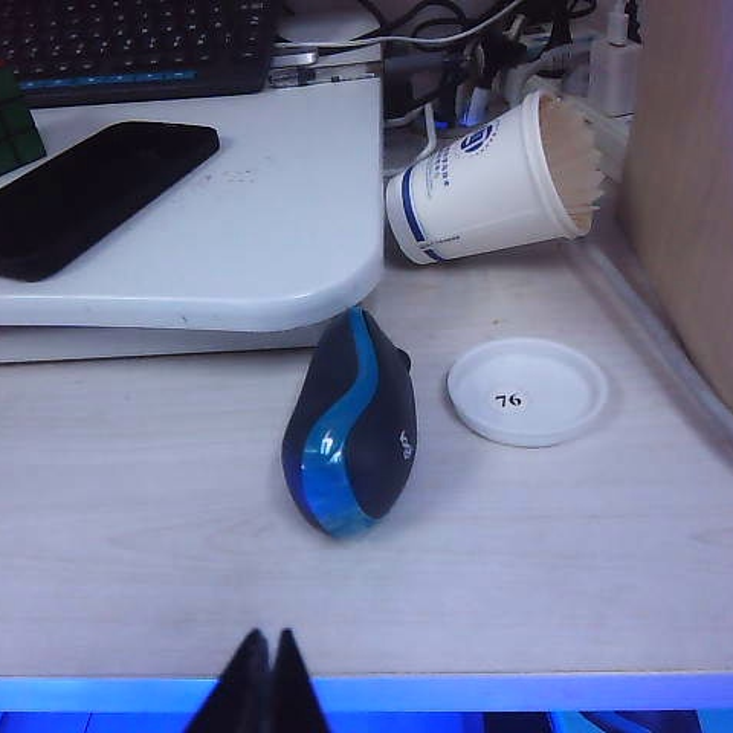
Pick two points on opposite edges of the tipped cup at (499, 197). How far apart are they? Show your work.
Physical span ≈ 6.3 cm
Opposite edges: (486, 123), (509, 248)
Span in the image = √((509 − 486)² + (248 − 123)²) = 127 px
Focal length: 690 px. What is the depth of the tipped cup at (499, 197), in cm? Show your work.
Depth = focal length × physical span / span in the image = 690 × 6.3 / 127 = 34.2 cm
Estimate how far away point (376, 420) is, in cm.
24.3
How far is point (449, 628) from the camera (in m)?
0.234
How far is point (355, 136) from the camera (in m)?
0.414
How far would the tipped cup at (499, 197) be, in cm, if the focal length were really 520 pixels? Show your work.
Depth = focal length × physical span / span in the image = 520 × 6.3 / 127 = 25.8 cm
